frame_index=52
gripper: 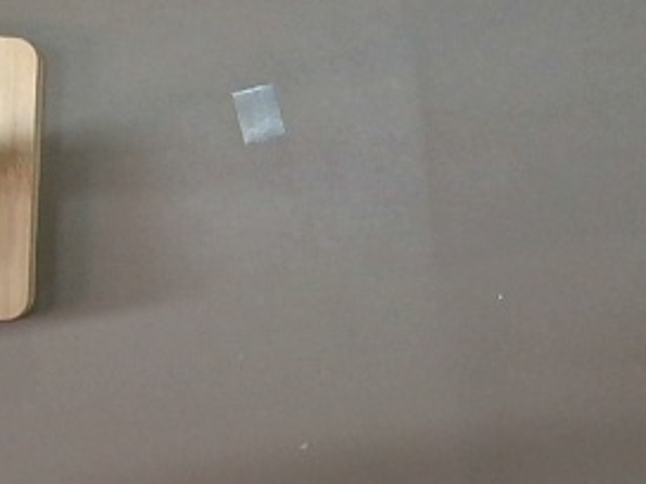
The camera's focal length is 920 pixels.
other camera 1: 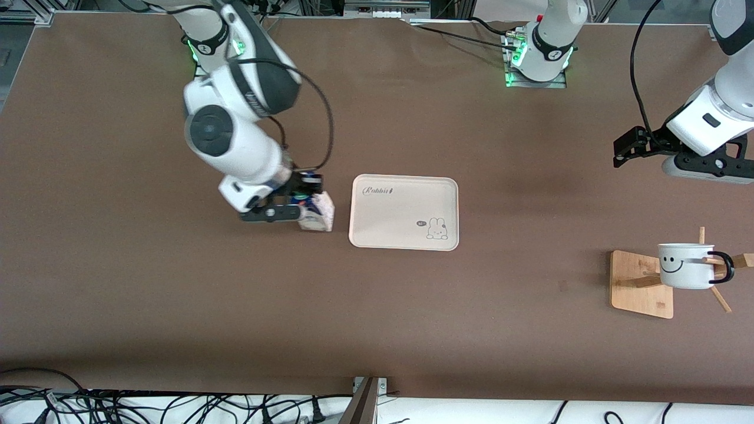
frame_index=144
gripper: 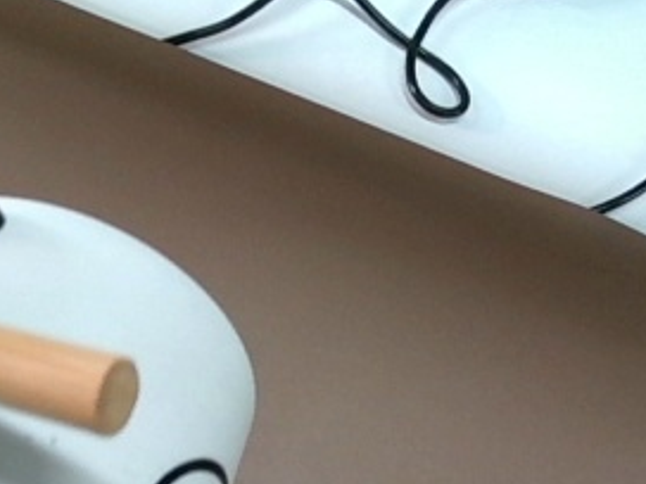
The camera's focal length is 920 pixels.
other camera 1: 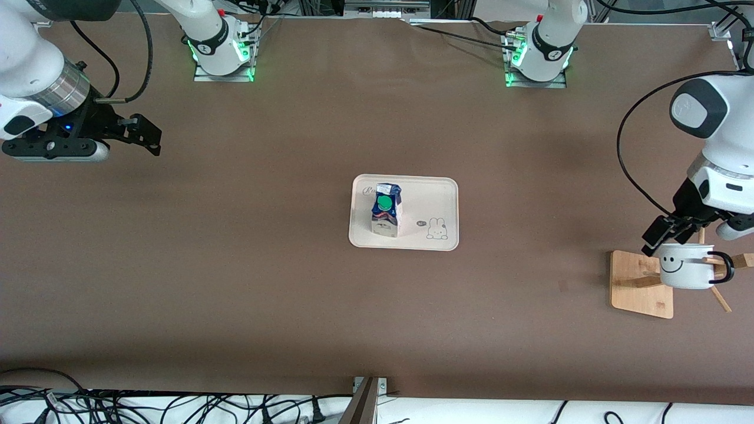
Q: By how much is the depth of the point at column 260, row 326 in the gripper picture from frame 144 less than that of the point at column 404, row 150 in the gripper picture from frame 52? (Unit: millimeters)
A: 72mm.
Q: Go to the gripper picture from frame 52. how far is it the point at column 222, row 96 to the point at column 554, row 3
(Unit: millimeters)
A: 196mm.
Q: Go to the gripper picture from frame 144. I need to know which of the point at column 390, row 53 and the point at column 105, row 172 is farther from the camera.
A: The point at column 390, row 53.
